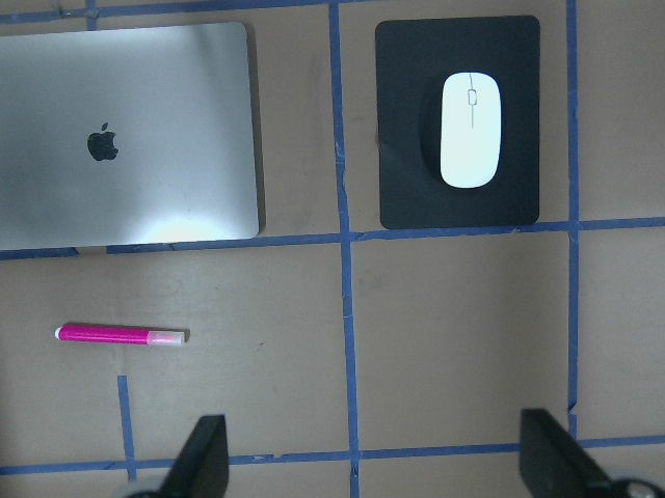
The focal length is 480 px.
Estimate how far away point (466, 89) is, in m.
0.469
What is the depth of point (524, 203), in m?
0.502
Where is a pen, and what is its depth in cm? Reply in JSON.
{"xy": [120, 335], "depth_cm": 51.0}
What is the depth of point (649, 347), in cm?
52.0
